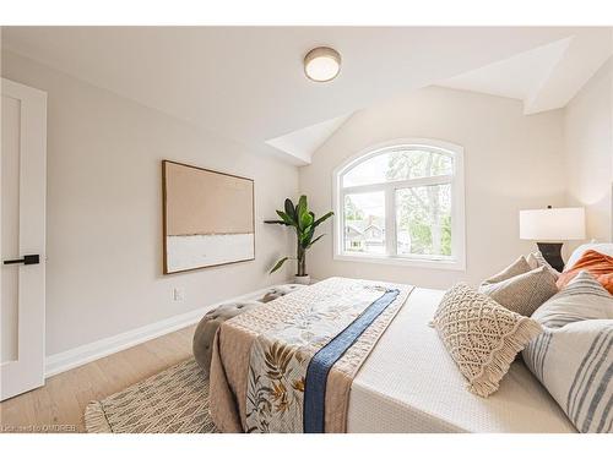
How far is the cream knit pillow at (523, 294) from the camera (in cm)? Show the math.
Edge pixels: (482, 293), (551, 270)
Physical size ≈ 32.0 cm
Size in pixels = √((551 − 482)² + (293 − 270)²) = 73 px
Focal length ≈ 230 px
Distance = focal length × physical size / size in pixels = 230 × 32.0 / 73 = 100.8 cm
